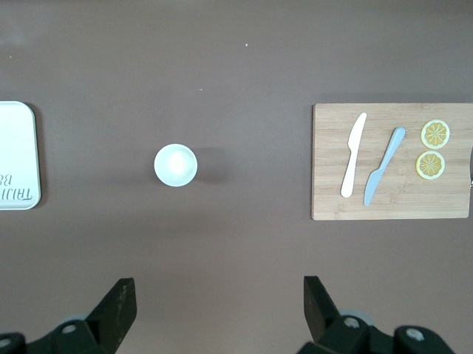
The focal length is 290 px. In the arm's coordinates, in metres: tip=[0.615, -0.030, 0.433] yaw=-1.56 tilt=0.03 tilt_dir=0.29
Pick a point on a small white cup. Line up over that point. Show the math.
Small white cup: pixel (174, 161)
Spot straight below the gripper: (233, 189)
Error right in the picture ≈ -0.101 m
Error up in the picture ≈ 0.061 m
Picture right, in the arm's axes = (cos(yaw), sin(yaw)) = (cos(-1.56), sin(-1.56)) = (0.011, -1.000)
Picture up, in the arm's axes = (-sin(yaw), cos(yaw)) = (1.000, 0.011)
Move = error right * picture right + error up * picture up = -0.101 * (0.011, -1.000) + 0.061 * (1.000, 0.011) = (0.060, 0.102) m
Goal = tip + move = (0.615, -0.030) + (0.060, 0.102) = (0.675, 0.072) m
Length of the move = sqrt(0.060^2 + 0.102^2) = 0.118 m
Lined up before moving (within 0.02 m)? 0.118 >= 0.02, so no
